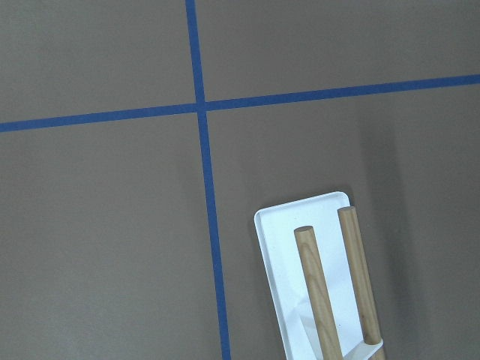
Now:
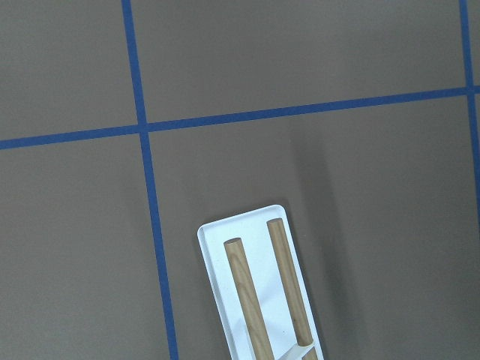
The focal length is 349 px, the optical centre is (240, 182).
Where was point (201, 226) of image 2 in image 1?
[258, 211]
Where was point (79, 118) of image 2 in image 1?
[136, 95]
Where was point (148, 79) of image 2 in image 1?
[208, 54]
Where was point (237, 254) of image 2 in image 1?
[309, 244]
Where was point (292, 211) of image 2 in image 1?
[355, 198]
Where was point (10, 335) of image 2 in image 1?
[66, 311]
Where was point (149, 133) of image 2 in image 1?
[207, 112]
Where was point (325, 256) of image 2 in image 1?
[388, 249]
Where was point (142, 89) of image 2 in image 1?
[201, 65]
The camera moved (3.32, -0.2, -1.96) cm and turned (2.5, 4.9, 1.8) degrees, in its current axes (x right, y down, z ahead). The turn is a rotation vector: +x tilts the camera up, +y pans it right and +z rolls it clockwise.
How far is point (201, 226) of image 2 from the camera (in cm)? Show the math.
Same point in image 1: (258, 211)
Lens distortion: small
Without the rotation = (258, 211) rotated by (-2.5, -4.9, -1.8) degrees = (229, 226)
Parallax in x = 229 - 201 = 28 px
Pixels from centre = 229 - 240 = -11 px
Depth = (focal length * move right - pixels from centre * move ahead) / parallax = (349 * 3.32 - (-11) * (-1.96)) / 28 = (1158.68 - 21.56) / 28 = 1137.12 / 28 = 40.6 cm
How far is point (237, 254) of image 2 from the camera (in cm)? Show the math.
Same point in image 1: (309, 244)
Lens distortion: small
Without the rotation = (309, 244) rotated by (-2.5, -4.9, -1.8) degrees = (281, 257)
Parallax in x = 281 - 237 = 44 px
Pixels from centre = 281 - 240 = 41 px
Depth = (focal length * move right - pixels from centre * move ahead) / parallax = (349 * 3.32 - 41 * (-1.96)) / 44 = (1158.68 - (-80.36)) / 44 = 1239.04 / 44 = 28.2 cm
